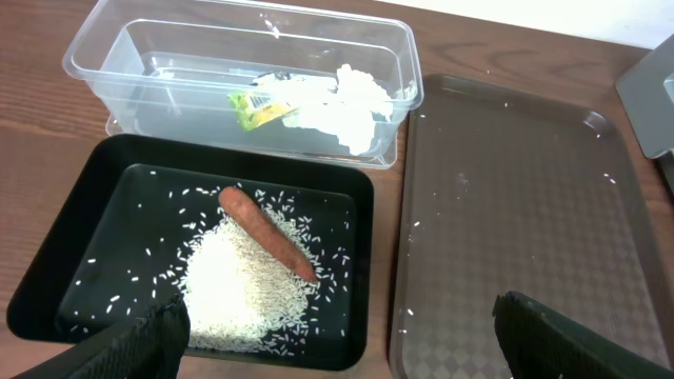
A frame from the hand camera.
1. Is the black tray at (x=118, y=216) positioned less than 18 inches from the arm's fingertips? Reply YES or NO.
YES
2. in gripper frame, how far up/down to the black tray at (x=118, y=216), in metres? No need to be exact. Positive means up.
-0.10
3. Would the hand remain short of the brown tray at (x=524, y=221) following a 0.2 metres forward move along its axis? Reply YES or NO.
YES
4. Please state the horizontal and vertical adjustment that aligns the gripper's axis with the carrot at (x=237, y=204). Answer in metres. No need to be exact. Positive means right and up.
(-0.10, -0.08)
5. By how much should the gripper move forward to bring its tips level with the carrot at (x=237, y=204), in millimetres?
211
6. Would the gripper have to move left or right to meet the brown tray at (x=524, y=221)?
right
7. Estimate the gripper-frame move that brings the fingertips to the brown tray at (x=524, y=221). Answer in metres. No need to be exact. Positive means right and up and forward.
(0.21, -0.13, 0.27)
